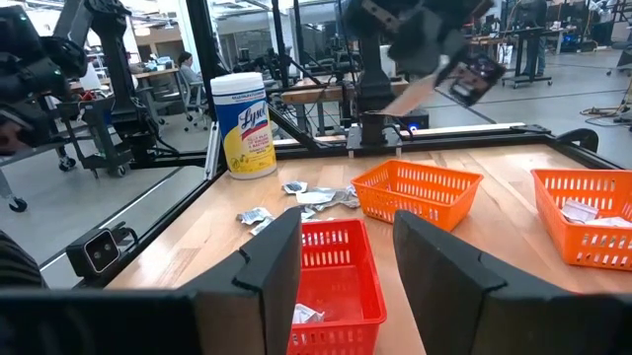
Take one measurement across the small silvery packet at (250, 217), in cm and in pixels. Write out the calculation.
Actual span ≈ 5.2 cm
Endpoints: (240, 221), (268, 211)
Span in pixels = sqrt((268 - 240)^2 + (221 - 211)^2) = 30 px
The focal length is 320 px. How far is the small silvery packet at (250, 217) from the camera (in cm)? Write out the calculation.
Distance from the camera = focal length * actual span / span in pixels = 320 * 5.2 / 30 = 55.5 cm
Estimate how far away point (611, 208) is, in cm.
45.1
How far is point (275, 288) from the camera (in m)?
0.07
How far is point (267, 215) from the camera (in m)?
0.56
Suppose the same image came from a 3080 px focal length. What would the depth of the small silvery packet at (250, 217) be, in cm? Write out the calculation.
Distance from the camera = focal length * actual span / span in pixels = 3080 * 5.2 / 30 = 533.9 cm
